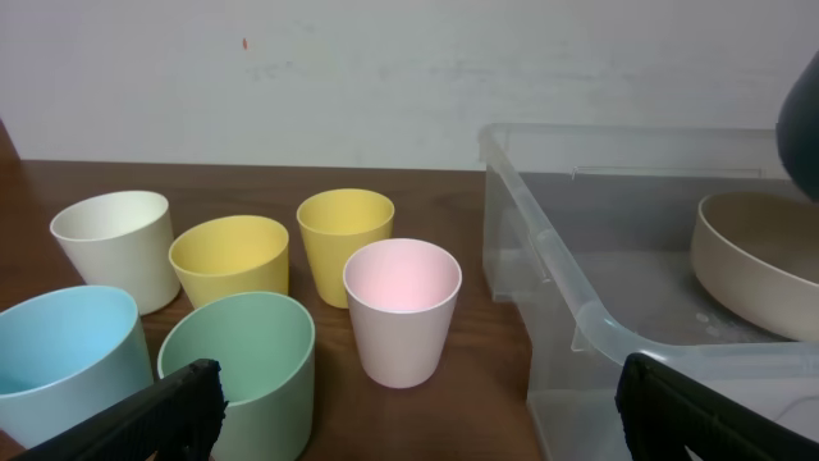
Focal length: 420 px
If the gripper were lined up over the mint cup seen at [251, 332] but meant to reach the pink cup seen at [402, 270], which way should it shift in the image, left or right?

right

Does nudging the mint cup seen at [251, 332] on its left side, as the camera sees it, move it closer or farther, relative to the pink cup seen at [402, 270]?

closer

